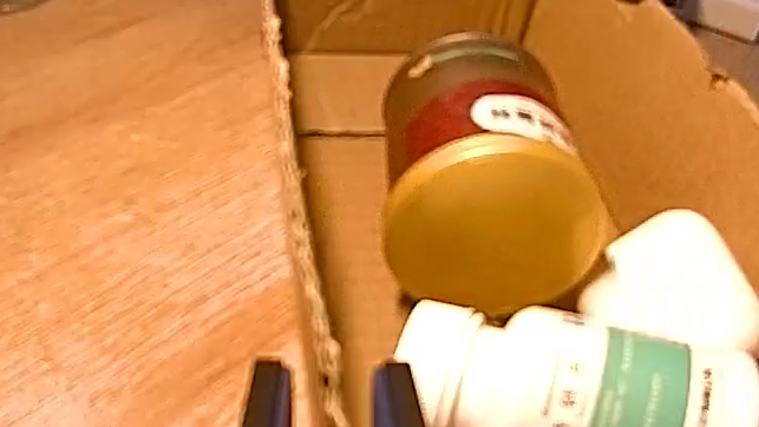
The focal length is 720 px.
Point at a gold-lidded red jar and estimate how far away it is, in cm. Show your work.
Pixel: (488, 161)
Edge pixels: (383, 217), (575, 142)
Apparent size = sqrt((575 - 383)^2 + (217 - 142)^2) = 206 px
Physical size: about 4.8 cm
Distance from the camera = focal length * physical size / apparent size = 720 * 4.8 / 206 = 16.8 cm
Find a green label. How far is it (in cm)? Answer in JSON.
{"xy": [587, 415], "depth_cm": 12.6}
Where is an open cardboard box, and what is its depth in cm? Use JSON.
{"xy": [741, 150], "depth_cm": 17.2}
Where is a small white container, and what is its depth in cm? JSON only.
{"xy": [681, 277], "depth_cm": 16.5}
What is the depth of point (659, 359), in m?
0.13
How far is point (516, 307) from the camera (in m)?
0.18
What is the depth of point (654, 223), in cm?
18.0
